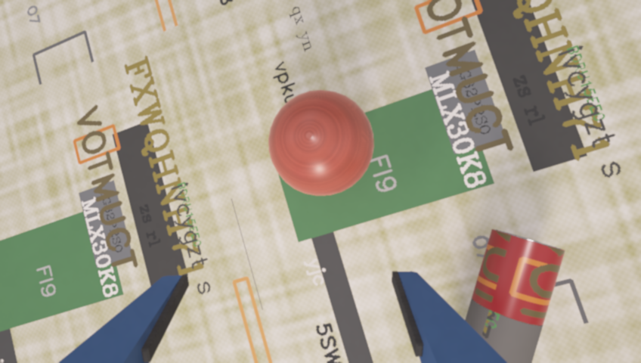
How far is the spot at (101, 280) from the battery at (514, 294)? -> 19.3 centimeters
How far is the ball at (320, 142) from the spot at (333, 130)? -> 0.6 centimeters
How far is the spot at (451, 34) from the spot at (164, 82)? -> 14.0 centimeters
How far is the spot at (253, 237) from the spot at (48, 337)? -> 12.6 centimeters
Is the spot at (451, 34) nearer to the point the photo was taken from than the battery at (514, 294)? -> no
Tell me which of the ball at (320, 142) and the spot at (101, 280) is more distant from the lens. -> the spot at (101, 280)
